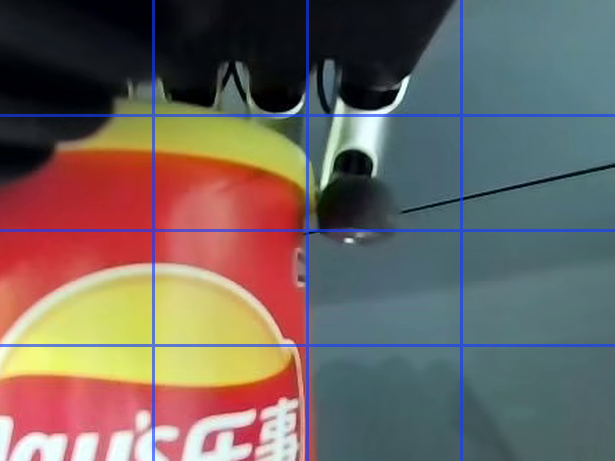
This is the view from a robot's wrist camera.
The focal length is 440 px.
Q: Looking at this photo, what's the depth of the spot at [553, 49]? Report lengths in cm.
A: 18.1
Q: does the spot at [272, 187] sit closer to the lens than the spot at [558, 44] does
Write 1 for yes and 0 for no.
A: 1
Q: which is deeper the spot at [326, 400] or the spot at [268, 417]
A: spot at [326, 400]
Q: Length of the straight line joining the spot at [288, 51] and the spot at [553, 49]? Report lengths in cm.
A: 14.5
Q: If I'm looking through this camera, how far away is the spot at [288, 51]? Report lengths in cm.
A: 7.2
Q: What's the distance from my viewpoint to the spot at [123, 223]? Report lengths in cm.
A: 5.9
